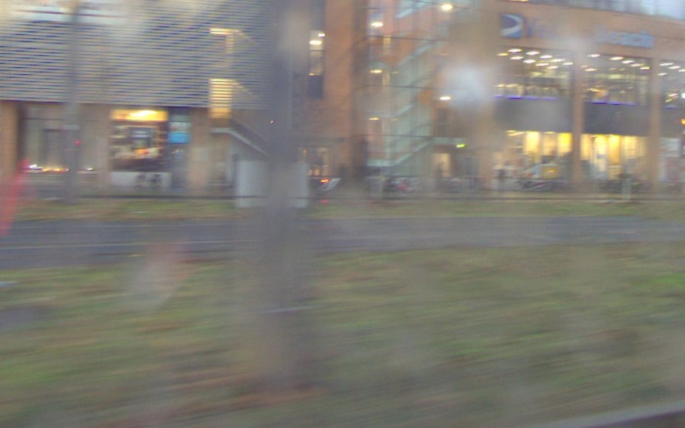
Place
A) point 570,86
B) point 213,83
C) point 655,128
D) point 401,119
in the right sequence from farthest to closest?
point 655,128, point 570,86, point 401,119, point 213,83

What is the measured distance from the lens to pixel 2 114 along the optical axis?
37923 millimetres

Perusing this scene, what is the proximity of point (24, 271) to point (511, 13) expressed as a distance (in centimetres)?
4833

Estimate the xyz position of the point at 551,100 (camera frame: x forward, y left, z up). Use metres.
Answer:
(53.51, -16.08, 8.47)

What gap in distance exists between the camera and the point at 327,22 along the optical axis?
4775cm

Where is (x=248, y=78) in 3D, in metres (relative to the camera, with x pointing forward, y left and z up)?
(40.76, 5.71, 7.85)

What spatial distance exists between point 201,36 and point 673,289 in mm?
35975

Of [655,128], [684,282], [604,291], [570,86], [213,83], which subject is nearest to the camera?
[604,291]

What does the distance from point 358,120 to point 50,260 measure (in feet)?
133

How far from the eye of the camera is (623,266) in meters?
9.85

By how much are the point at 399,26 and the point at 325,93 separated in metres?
6.83

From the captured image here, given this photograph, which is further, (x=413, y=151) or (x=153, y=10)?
(x=413, y=151)

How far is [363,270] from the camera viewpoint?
9.09m

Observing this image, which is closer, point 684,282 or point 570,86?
point 684,282

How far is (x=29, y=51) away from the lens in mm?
37445

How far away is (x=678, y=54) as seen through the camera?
57.7 meters

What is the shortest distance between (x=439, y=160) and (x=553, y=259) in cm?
3567

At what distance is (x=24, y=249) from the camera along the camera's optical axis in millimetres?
10352

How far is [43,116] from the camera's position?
4054 centimetres

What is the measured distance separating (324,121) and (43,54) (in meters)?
19.0

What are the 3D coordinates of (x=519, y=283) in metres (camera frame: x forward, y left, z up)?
(8.29, -2.07, -0.77)

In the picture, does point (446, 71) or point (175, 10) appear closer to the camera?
point (175, 10)

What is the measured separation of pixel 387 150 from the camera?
44.3m
